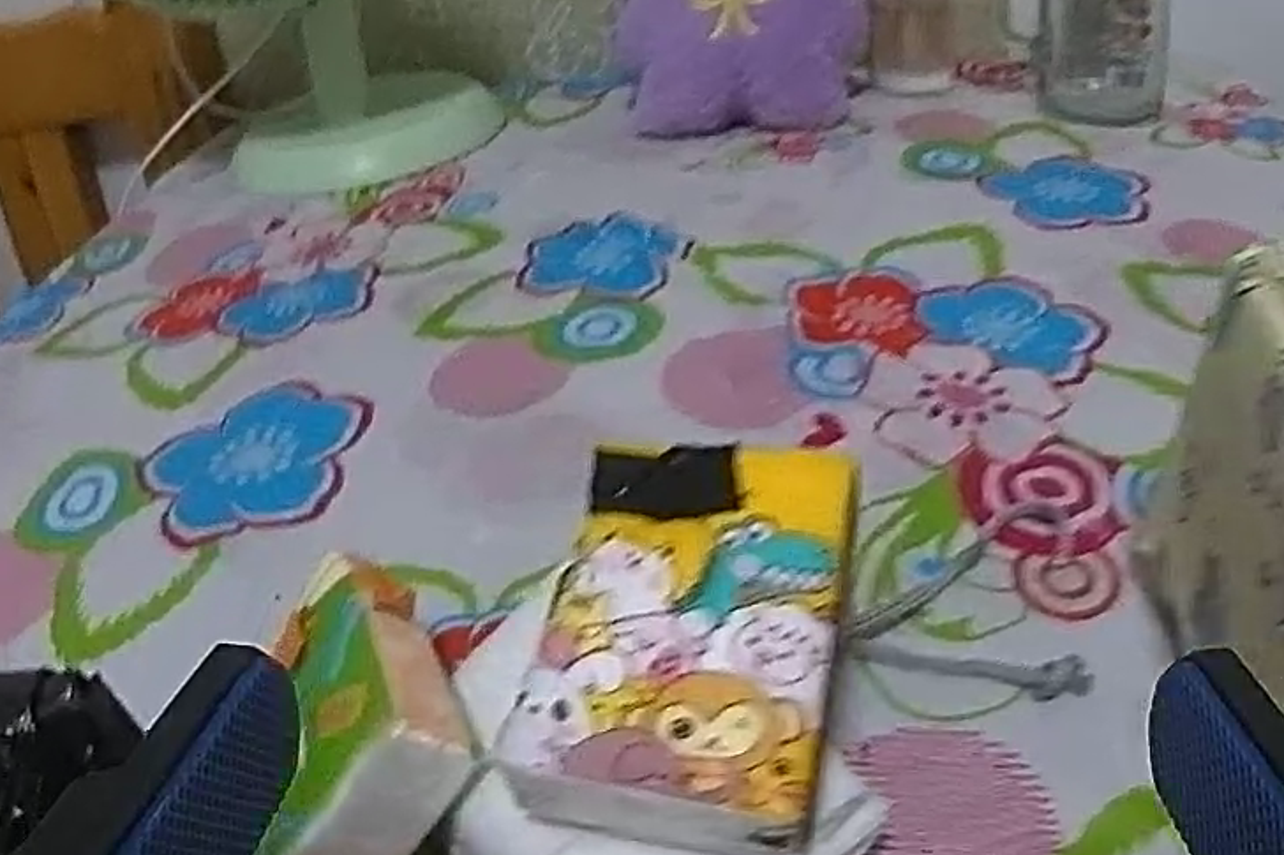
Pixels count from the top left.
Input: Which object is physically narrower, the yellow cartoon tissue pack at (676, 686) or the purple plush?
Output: the yellow cartoon tissue pack
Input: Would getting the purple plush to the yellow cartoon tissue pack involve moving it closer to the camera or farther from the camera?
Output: closer
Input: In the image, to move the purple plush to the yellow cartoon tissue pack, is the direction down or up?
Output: down
